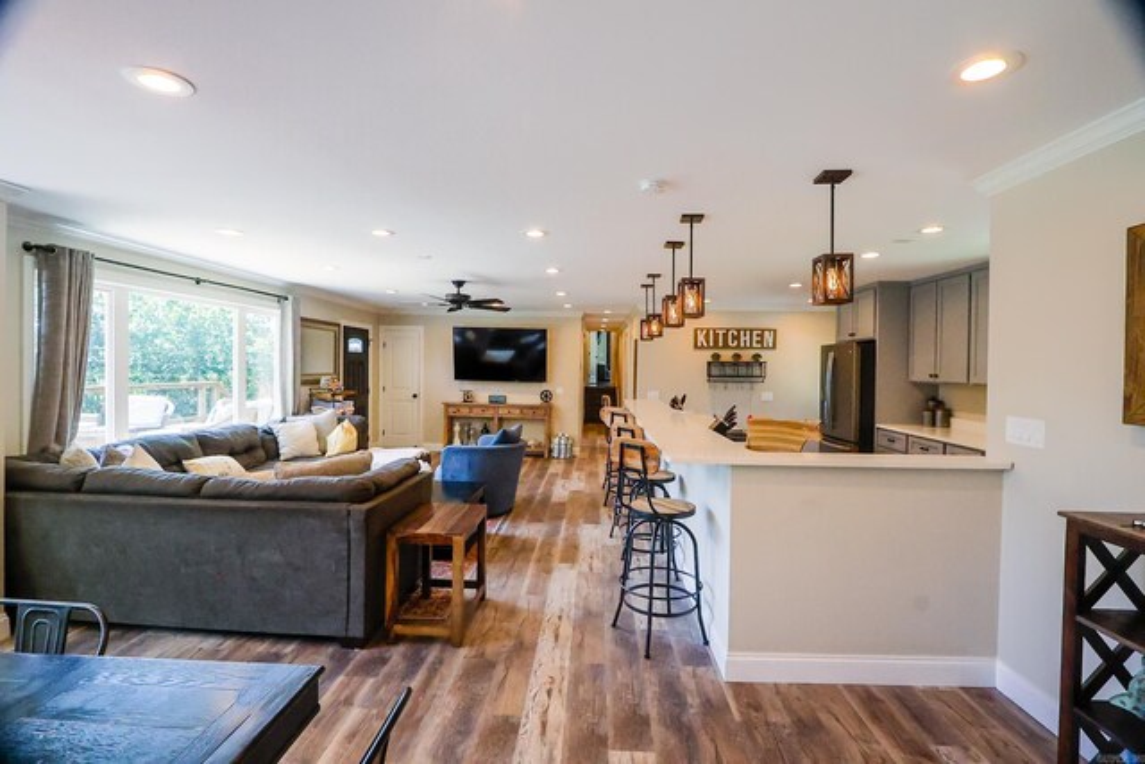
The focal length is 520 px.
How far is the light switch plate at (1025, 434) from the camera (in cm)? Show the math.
Edges: (1004, 432), (1045, 432)
Physical span: about 17.6 cm
Span in pixels = 1045 - 1004 = 41 px
Distance = focal length * physical span / span in pixels = 520 * 17.6 / 41 = 223.2 cm
